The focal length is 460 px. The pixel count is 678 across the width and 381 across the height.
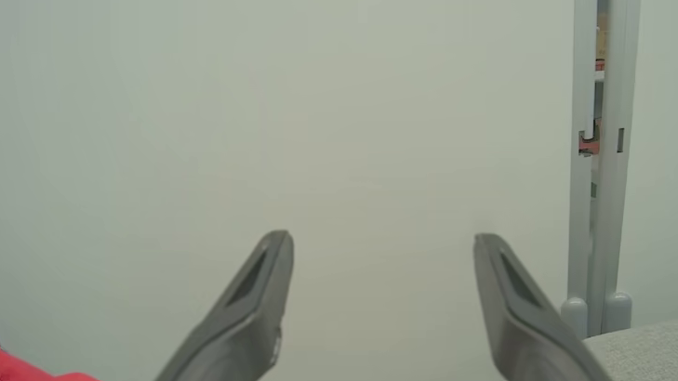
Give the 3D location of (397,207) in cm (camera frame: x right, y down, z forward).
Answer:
(8.8, 2.6, 67.2)

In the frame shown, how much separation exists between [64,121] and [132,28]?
17.1 cm

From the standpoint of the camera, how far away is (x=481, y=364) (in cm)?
72.2

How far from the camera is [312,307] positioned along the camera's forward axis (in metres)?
0.723

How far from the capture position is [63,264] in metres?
0.735

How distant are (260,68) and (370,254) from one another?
311mm

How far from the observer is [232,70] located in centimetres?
63.7

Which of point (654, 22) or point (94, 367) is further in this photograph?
point (94, 367)

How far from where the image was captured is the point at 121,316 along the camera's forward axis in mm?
753

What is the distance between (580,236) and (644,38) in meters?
0.288

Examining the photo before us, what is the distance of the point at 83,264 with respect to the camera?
2.405 ft

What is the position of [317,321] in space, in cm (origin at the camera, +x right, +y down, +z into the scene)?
(-3.3, 21.2, 72.9)

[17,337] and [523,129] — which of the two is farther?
[17,337]

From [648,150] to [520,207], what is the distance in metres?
0.196

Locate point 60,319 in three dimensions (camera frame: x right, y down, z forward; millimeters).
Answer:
(-458, 213, 763)

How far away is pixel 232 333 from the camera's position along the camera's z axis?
0.081 m

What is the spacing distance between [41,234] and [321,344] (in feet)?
1.541

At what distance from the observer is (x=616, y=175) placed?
0.637 metres

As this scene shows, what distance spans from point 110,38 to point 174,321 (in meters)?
0.435

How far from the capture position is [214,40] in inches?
24.72

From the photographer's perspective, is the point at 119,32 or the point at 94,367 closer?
the point at 119,32
